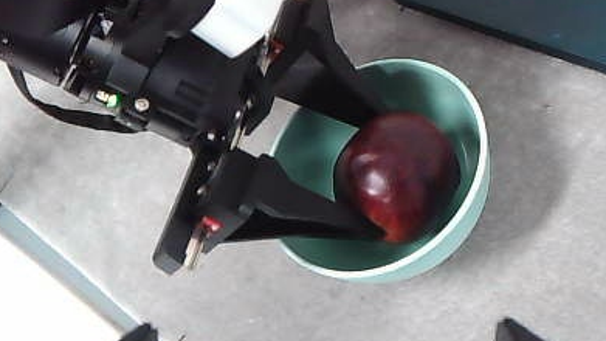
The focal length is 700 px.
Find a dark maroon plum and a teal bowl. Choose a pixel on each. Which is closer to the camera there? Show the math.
Dark maroon plum: at (395, 174), depth ~ 30.6 cm
Teal bowl: at (416, 86), depth ~ 34.5 cm
Compare the depths: 30.6 < 34.5
Closer to the camera: dark maroon plum
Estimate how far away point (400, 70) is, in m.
0.34
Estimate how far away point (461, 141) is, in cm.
34.3
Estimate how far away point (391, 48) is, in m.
0.43
